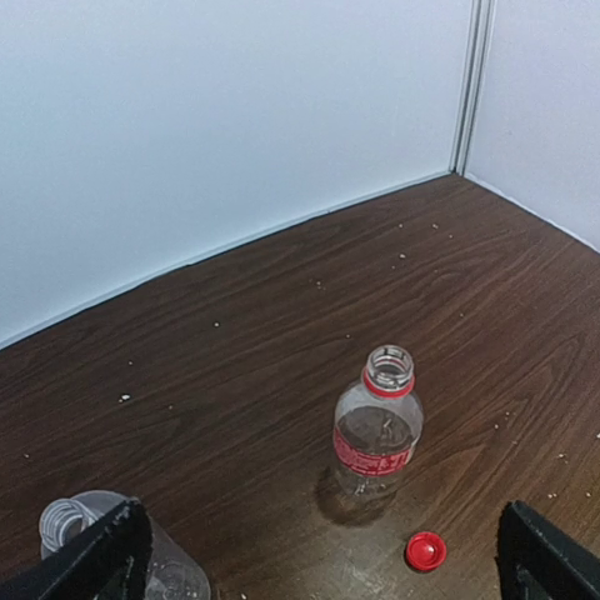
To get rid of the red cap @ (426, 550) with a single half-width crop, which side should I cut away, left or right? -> Right.
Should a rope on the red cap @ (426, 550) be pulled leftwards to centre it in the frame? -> Yes.
